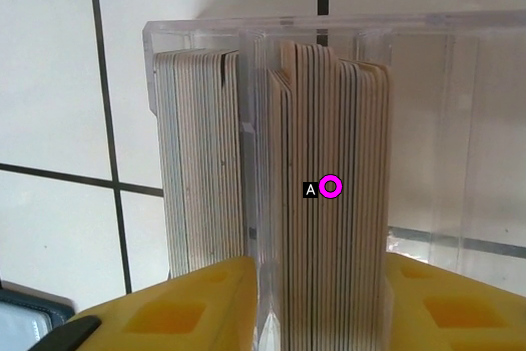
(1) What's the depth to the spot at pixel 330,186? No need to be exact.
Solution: Somewhere near 0.08 meters.
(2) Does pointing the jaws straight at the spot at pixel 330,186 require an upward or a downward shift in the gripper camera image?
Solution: Needs to go up.
